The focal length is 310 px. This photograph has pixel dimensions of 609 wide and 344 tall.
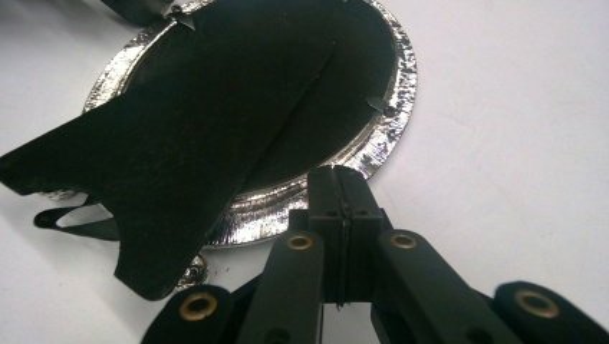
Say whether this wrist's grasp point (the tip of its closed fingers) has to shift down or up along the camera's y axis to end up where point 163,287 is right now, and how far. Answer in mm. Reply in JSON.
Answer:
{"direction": "down", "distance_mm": 22}

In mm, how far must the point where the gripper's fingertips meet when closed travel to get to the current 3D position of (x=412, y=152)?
51

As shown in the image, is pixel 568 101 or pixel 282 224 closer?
pixel 282 224

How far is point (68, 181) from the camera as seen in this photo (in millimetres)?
87

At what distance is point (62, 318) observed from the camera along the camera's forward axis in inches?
3.58

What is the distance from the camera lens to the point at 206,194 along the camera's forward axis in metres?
0.090

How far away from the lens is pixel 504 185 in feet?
0.452

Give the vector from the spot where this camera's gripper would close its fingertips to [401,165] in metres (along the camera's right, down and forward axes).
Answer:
(0.033, -0.009, 0.023)

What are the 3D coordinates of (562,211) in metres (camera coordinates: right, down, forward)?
(0.113, 0.017, 0.135)

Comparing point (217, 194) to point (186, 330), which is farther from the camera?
point (217, 194)

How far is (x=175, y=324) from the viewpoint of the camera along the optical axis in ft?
0.166

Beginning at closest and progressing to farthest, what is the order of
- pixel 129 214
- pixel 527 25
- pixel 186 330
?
1. pixel 186 330
2. pixel 129 214
3. pixel 527 25

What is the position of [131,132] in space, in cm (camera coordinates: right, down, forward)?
(-5.4, -1.2, 9.8)

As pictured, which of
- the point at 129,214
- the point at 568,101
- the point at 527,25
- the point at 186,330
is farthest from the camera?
the point at 527,25

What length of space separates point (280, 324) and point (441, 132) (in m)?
0.129

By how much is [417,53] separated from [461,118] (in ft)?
0.156

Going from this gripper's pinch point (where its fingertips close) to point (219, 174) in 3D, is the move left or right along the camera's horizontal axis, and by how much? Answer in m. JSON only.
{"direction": "left", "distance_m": 0.034}

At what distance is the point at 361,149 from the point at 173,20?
0.109 metres

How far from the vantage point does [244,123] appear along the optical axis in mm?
109

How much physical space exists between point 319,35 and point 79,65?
11.4 cm

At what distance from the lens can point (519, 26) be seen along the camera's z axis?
20.5 centimetres

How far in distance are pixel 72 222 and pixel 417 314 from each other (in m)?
0.110

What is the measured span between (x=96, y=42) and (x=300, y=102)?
0.354ft

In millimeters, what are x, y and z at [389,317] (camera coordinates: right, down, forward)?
(18, 31, 66)

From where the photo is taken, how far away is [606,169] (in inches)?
5.94

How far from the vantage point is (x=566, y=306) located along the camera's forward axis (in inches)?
2.07
